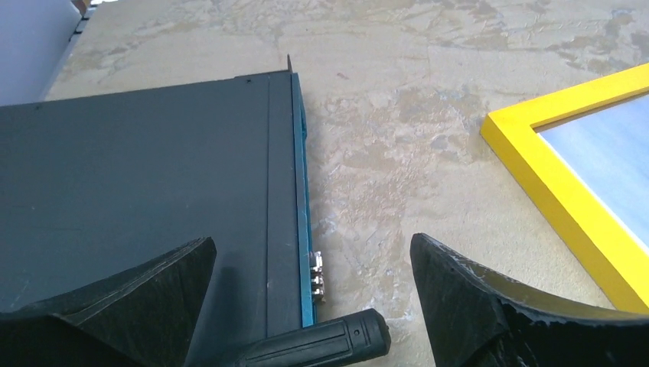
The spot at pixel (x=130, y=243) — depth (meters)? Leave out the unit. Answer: 0.169
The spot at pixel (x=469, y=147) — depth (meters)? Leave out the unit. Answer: 0.239
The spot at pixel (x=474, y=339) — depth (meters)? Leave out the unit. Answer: 0.087
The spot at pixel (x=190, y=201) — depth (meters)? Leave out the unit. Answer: 0.180
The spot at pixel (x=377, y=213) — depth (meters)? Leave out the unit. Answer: 0.216
